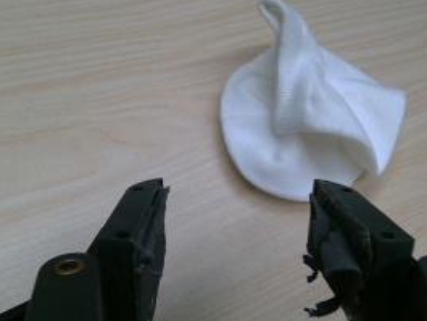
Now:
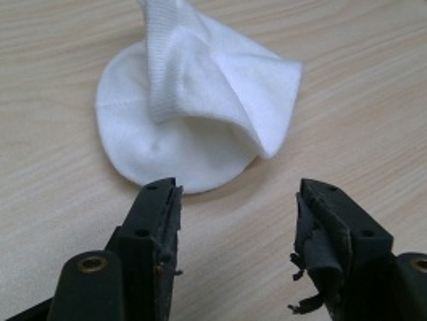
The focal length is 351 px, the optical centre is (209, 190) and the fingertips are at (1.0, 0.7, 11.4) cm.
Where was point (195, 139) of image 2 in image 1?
[308, 152]
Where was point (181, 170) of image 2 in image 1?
[299, 179]
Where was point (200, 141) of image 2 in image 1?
[312, 154]
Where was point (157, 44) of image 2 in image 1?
[286, 66]
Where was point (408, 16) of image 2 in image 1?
out of view
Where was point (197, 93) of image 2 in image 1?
[325, 112]
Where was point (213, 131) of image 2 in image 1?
[325, 146]
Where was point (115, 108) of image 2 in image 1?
[239, 120]
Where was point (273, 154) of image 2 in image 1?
[381, 171]
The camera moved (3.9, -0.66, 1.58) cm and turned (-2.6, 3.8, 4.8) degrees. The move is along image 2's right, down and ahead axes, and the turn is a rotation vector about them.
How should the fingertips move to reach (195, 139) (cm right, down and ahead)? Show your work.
Same point in image 1: (308, 152)
Lens distortion: small
Without the rotation = (308, 152) rotated by (2.6, -3.8, -4.8) degrees = (280, 129)
Shift in x = 280 - 195 = 85 px
Pixels from centre = 280 - 209 = 71 px
Depth = (focal length * move right - pixels from centre * move ahead) / shift = (351 * 3.9 - 71 * 1.58) / 85 = (1368.9 - 112.18) / 85 = 1256.72 / 85 = 14.8 cm
Right of the camera = (x - centre x) * depth / focal length = (195 - 209) * 14.8 / 351 = -0.6 cm
Down from the camera = (y - centre y) * depth / focal length = (139 - 190) * 14.8 / 351 = -2.2 cm
Offset = (right, down, depth) - fingertips = (-0.6, -2.2, 14.8) - (1.0, 0.7, 11.4) = (-1.6, -2.9, 3.4) cm
Would closing now pinch that exact spot? no
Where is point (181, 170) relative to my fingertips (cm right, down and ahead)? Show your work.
Same point in image 1: (299, 179)
Lens distortion: small
Without the rotation = (299, 179) rotated by (2.6, -3.8, -4.8) degrees = (273, 157)
Shift in x = 273 - 181 = 92 px
Pixels from centre = 273 - 209 = 64 px
Depth = (focal length * move right - pixels from centre * move ahead) / shift = (351 * 3.9 - 64 * 1.58) / 92 = (1368.9 - 101.12) / 92 = 1267.78 / 92 = 13.8 cm
Right of the camera = (x - centre x) * depth / focal length = (181 - 209) * 13.8 / 351 = -1.1 cm
Down from the camera = (y - centre y) * depth / focal length = (170 - 190) * 13.8 / 351 = -0.8 cm
Offset = (right, down, depth) - fingertips = (-1.1, -0.8, 13.8) - (1.0, 0.7, 11.4) = (-2.1, -1.5, 2.4) cm
Would closing now pinch that exact spot? no
